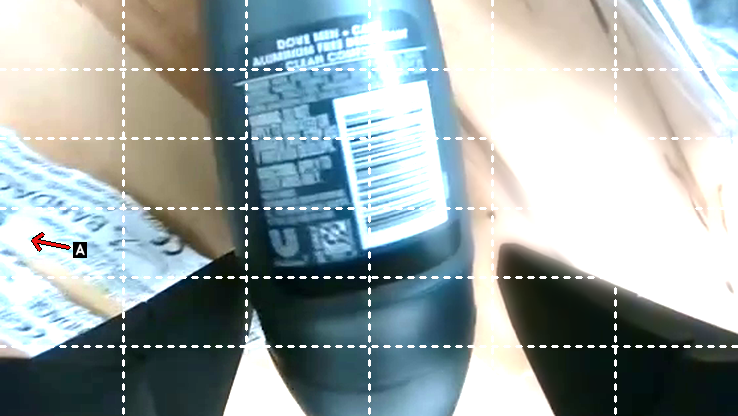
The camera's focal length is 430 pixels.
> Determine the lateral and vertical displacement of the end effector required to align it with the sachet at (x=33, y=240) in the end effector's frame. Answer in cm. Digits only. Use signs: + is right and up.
(-8.4, 0.9)
